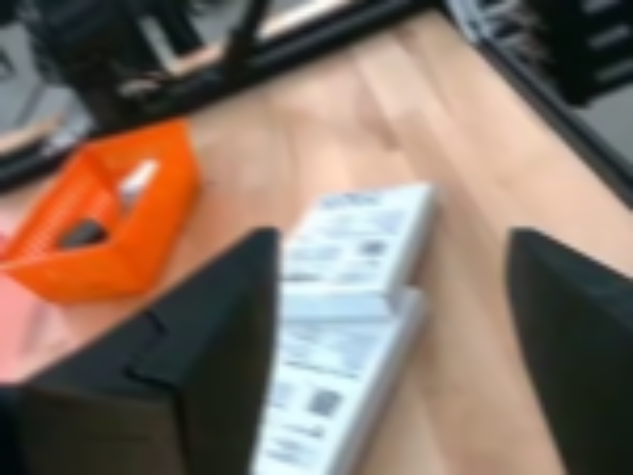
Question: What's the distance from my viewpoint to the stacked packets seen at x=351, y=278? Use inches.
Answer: From where the picture was taken, the stacked packets seen at x=351, y=278 is about 13.3 inches away.

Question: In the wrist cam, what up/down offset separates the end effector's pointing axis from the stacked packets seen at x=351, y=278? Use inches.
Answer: In the end effector frame, the vertical misalignment between the approach axis and the stacked packets seen at x=351, y=278 is 5.0 inches down.

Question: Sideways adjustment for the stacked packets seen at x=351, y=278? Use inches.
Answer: Measured sideways from the fingers, the position of the stacked packets seen at x=351, y=278 is 0.1 inches to the left.

